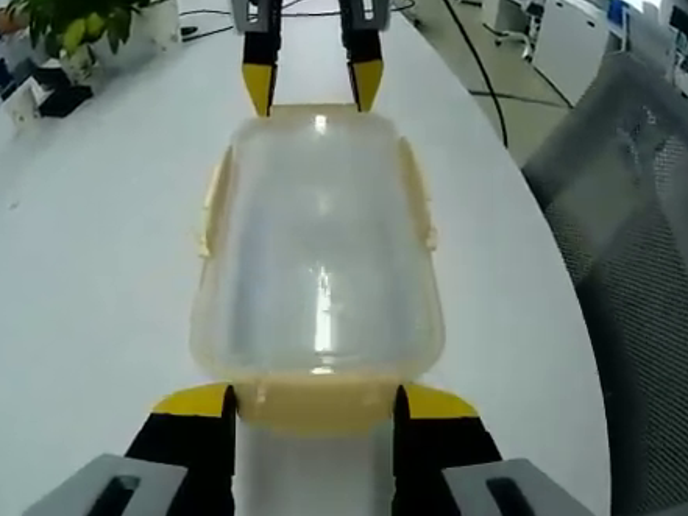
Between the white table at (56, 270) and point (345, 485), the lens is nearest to point (345, 485).
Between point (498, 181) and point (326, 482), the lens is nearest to point (326, 482).
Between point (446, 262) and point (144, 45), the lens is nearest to point (446, 262).
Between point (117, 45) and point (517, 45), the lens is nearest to point (117, 45).
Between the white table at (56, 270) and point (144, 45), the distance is 459 millimeters.
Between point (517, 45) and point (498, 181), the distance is 3469 millimeters.
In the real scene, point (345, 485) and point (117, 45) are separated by 659 millimeters, point to point.
